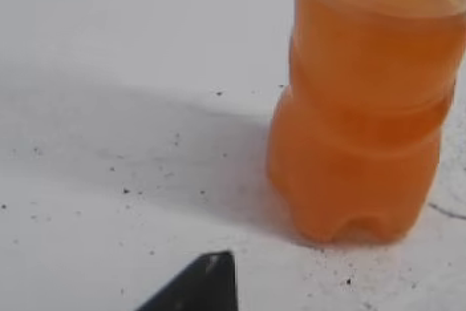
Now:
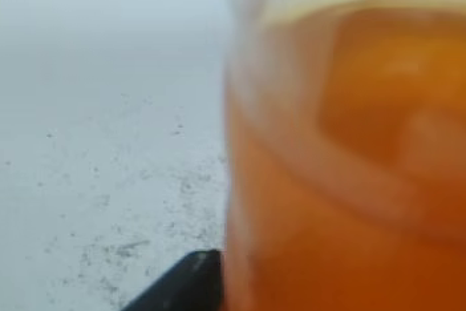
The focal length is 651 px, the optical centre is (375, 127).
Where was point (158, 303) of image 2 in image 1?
on the gripper
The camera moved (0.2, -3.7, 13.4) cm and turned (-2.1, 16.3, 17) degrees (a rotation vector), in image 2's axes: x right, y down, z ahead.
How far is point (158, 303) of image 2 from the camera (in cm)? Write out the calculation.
In image 1: it moves with the camera, so can't triangulate
Depth ~ 9.6 cm
